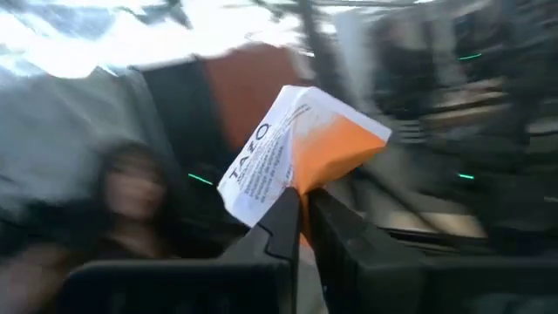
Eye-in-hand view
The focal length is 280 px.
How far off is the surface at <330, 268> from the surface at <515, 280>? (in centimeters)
5.1
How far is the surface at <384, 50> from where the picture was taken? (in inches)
35.4
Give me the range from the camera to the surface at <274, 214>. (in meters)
0.079
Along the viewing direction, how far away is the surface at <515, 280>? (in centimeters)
3.4
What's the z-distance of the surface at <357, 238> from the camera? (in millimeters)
66
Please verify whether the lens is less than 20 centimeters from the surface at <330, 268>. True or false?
true
